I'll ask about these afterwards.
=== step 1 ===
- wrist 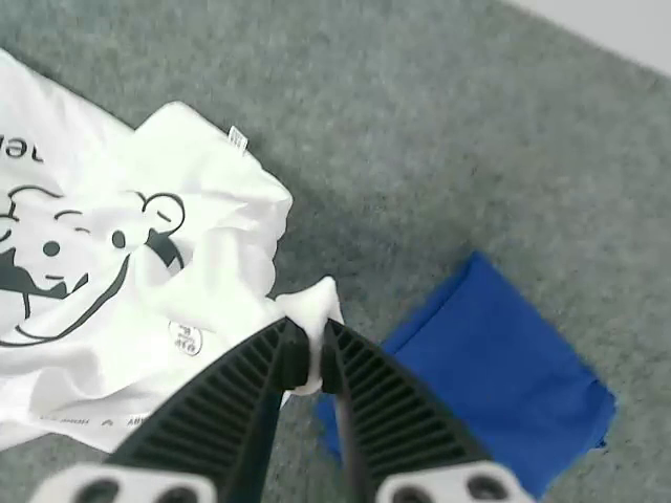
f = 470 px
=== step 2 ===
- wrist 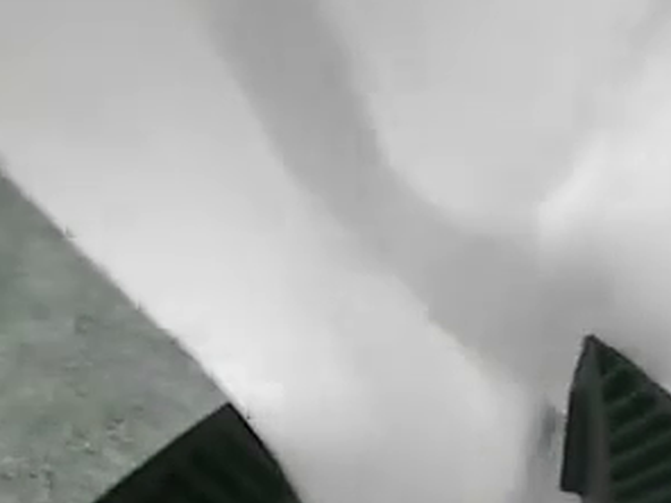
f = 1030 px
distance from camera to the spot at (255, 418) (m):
0.12
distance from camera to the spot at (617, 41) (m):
0.12
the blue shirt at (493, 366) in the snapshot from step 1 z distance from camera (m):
0.32
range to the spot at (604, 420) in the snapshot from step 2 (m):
0.11
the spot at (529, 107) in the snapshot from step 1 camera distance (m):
0.37
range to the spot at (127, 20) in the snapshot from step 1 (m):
0.32
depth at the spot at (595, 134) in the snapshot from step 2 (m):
0.13
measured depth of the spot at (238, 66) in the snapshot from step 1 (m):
0.33
